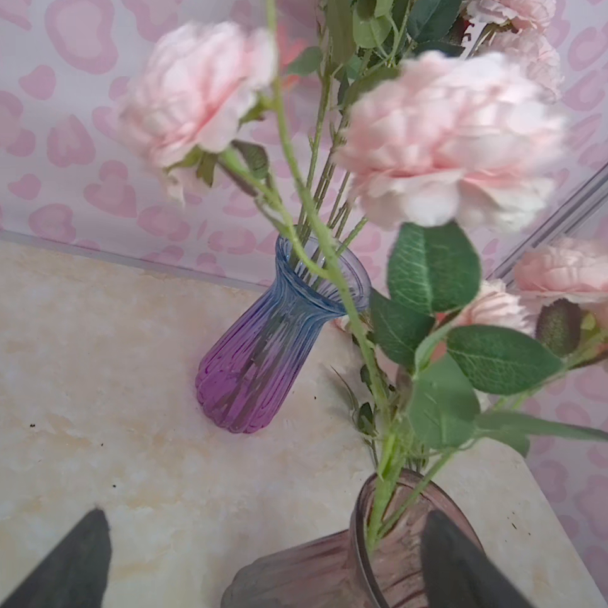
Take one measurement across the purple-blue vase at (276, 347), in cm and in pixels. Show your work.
True span ≈ 8.1 cm
Opposite edges: (235, 322), (302, 364)
Apparent span = √((302 - 235)² + (364 - 322)²) = 79 px
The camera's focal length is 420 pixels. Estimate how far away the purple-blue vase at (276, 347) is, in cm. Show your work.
Distance = focal length · true span / apparent span = 420 · 8.1 / 79 = 43.1 cm
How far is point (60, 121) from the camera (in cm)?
47.6
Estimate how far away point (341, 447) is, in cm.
54.9
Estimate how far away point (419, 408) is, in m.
0.187
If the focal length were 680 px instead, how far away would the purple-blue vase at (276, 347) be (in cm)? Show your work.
Distance = focal length · true span / apparent span = 680 · 8.1 / 79 = 69.7 cm
